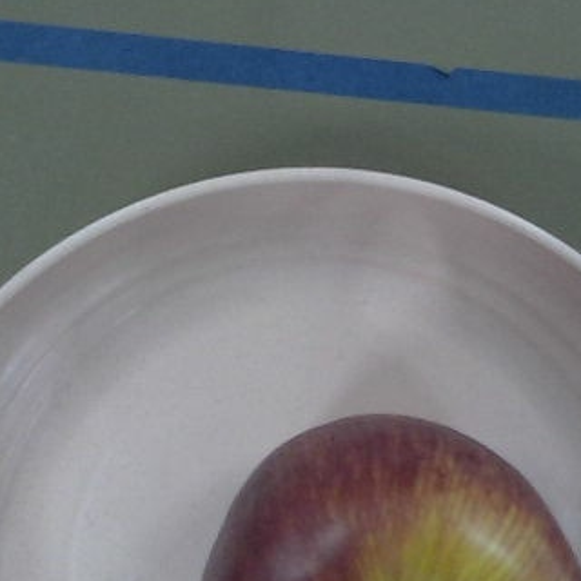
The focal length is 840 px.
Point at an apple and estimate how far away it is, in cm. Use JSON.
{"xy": [380, 538], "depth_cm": 14.9}
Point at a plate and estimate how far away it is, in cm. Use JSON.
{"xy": [77, 442], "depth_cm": 20.3}
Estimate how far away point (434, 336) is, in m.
0.204
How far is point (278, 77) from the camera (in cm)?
20.8
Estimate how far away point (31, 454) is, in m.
0.201
